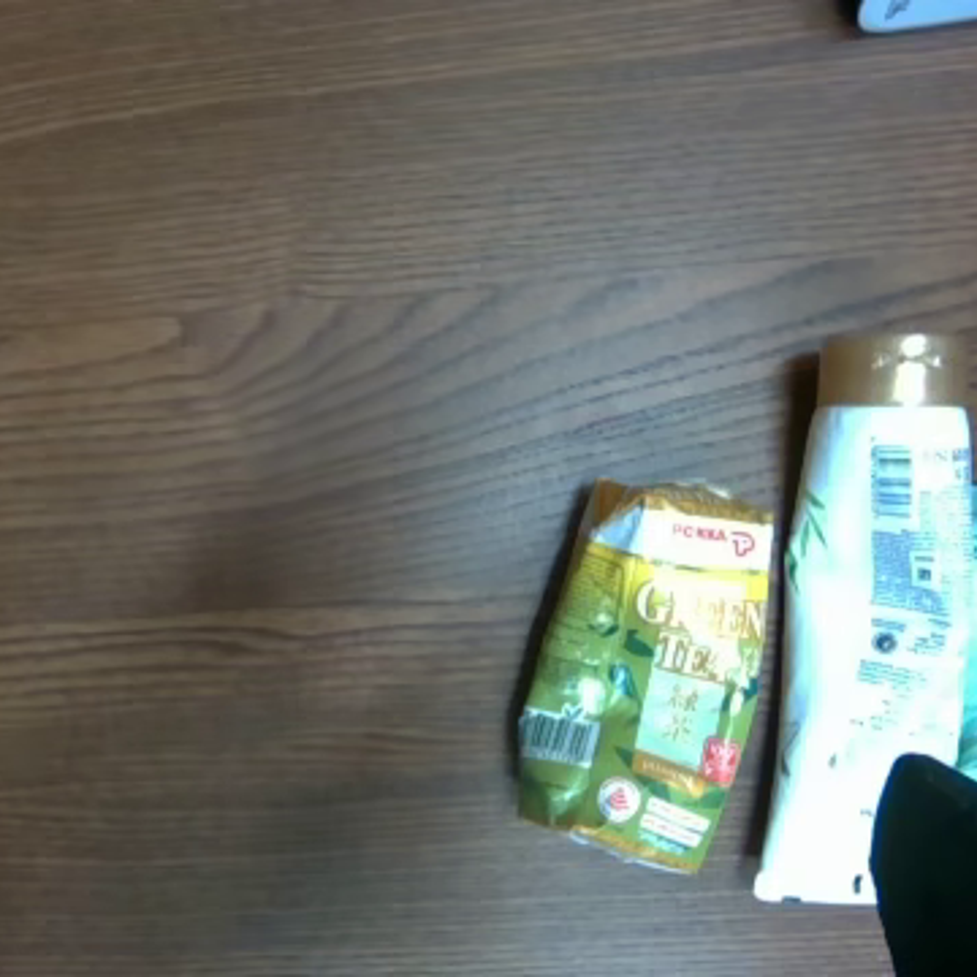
The left/right gap between the gripper fingers and the white tube measures 167 mm right.
Projected onto the approach axis, the distance from the fingertips to the green packet at <639, 715> comes to 174 mm.
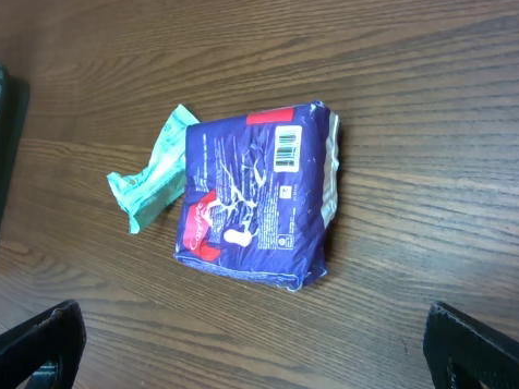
The left/right gap between the gripper fingers and the purple pack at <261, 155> measures 6 mm right.
Projected onto the approach axis, the distance from the fingertips to the green packet at <147, 191> comes to 248 mm.
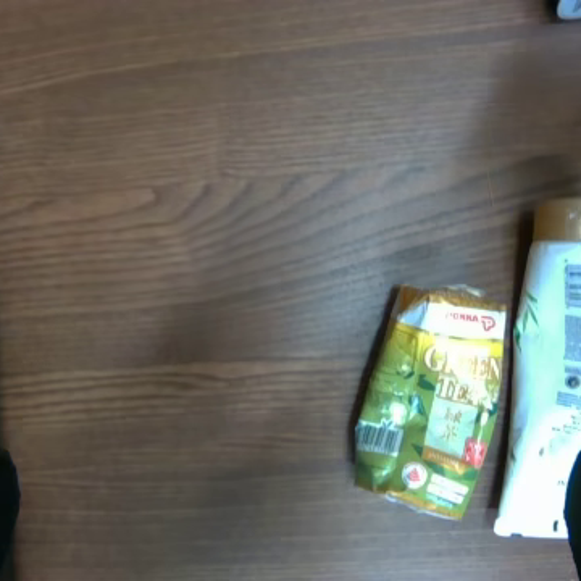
The left/right gap between the gripper fingers and the white tube measures 167 mm right.
Projected onto the approach axis, the distance from the fingertips to the green packet comes to 175 mm.
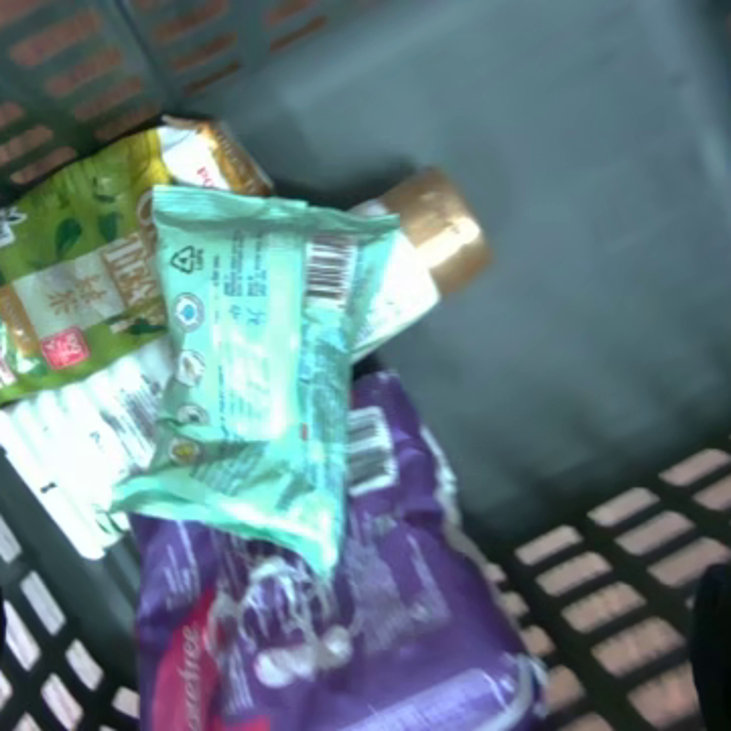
The left/right gap between the gripper fingers and the purple packet at <378, 650> measures 13 mm right.
Projected onto the approach axis, the distance from the fingertips to the purple packet at <378, 650> comes to 70 mm.
